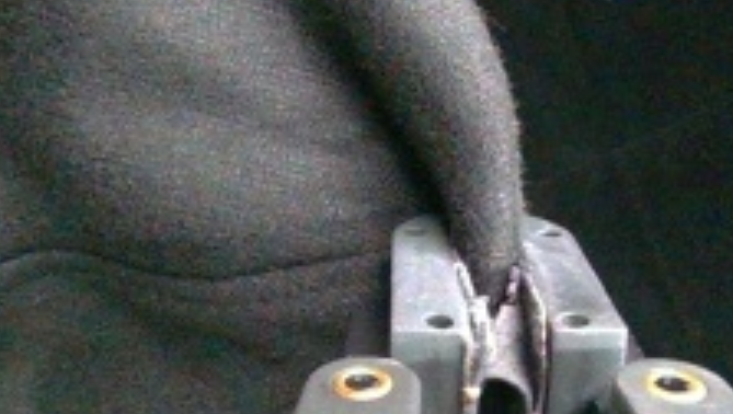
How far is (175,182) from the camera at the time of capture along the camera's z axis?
128 millimetres

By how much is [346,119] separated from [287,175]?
0.57 inches

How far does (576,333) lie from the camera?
8.0 centimetres

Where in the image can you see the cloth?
(100, 175)

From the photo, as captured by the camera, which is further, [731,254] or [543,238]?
[731,254]

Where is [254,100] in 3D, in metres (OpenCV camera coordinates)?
(-0.019, -0.018, 0.127)

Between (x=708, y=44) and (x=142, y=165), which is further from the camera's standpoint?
(x=708, y=44)

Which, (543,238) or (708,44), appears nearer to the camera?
(543,238)

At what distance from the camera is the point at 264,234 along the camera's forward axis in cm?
13.0

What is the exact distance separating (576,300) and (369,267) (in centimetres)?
5.3

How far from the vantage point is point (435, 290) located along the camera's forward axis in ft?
0.295

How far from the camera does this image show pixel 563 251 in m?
0.103

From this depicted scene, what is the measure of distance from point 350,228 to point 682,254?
1186 mm

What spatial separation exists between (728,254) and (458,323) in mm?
1195

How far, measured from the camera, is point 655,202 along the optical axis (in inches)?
47.50

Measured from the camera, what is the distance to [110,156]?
0.129 m

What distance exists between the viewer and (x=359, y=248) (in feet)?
0.434

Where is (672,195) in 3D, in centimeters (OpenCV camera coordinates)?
(52.3, -2.0, 118.6)
